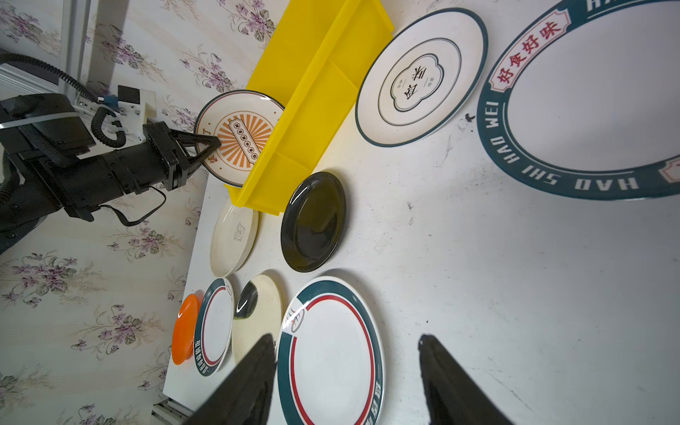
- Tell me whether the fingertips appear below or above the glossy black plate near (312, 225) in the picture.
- below
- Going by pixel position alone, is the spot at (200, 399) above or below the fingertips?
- below
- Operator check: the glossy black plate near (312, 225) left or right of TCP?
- left
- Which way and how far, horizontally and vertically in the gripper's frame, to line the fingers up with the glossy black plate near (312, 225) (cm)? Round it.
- left 5 centimetres, down 11 centimetres
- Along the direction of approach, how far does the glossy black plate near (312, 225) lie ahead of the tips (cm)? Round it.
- 27 centimetres
